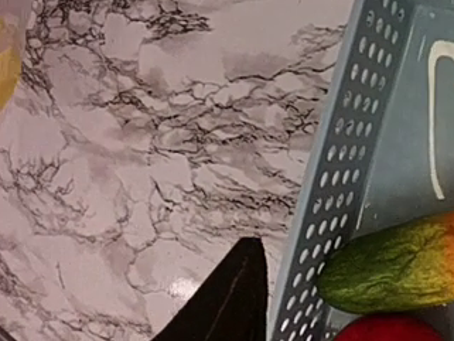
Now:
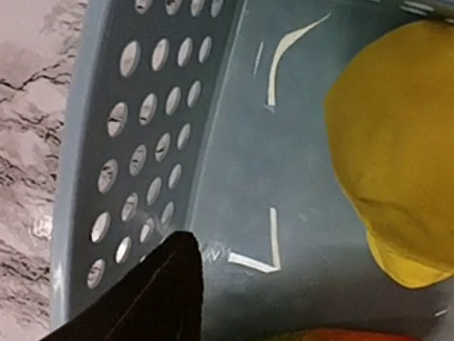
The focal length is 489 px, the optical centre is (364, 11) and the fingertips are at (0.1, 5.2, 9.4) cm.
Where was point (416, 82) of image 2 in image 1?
out of view
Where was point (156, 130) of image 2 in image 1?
[372, 65]
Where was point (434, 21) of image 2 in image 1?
out of view
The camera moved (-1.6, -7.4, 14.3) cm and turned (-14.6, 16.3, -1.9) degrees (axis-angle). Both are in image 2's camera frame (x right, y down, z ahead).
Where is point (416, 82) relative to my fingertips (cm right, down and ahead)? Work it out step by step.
Same point in image 1: out of view, so can't triangulate
Depth by eye ≈ 11.7 cm
Right of the camera = (x − centre x) × depth ÷ focal length = (416 − 364) × 11.7 ÷ 489 = 1.2 cm
Down from the camera = (y − centre y) × depth ÷ focal length = (82 − 11) × 11.7 ÷ 489 = 1.7 cm
From the fingertips = (right, down, depth) − fingertips = (1.2, 1.7, 11.7) − (0.1, 5.2, 9.4) = (1.1, -3.5, 2.3) cm
Between the fingers? no
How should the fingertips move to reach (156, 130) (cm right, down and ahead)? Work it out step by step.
Same point in image 1: (372, 65)
Lens distortion: noticeable, but triangulation still works here
Corrected for the turn = (372, 65) rotated by (14.6, -16.3, 1.9) degrees = (229, -64)
Shift in y = -64 − 130 = -194 px
Pixels from centre = -64 − 11 = -75 px
Depth = (focal length × move down − pixels from centre × move ahead) ÷ shift = (489 × (-7.4) − (-75) × 14.3) ÷ (-194) = (-3618.6 − (-1072.5)) ÷ (-194) = -2546.1 ÷ (-194) = 13.1 cm
Right of the camera ≈ -6.1 cm
Down from the camera ≈ 3.5 cm
From the fingertips = (right, down, depth) − fingertips = (-6.1, 3.5, 13.1) − (0.1, 5.2, 9.4) = (-6.2, -1.7, 3.7) cm
Between the fingers? no
